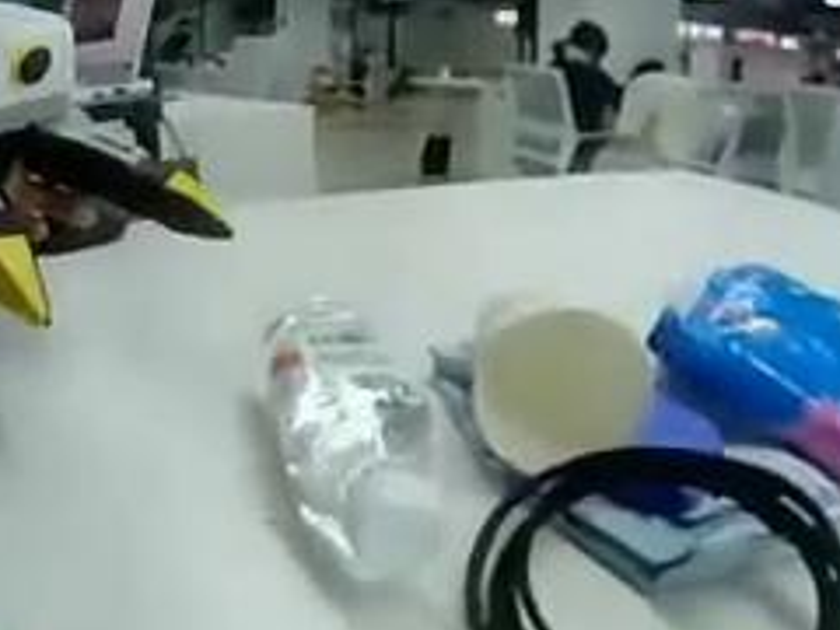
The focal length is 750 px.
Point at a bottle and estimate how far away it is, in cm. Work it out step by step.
Pixel: (351, 418)
Opposite edges: (285, 456), (431, 418)
Size in pixels = √((431 - 285)² + (456 - 418)²) = 151 px
Physical size ≈ 5.4 cm
Depth = focal length · physical size / size in pixels = 750 · 5.4 / 151 = 26.8 cm
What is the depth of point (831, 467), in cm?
26.1
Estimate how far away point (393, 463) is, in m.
0.241
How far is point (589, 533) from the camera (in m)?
0.258
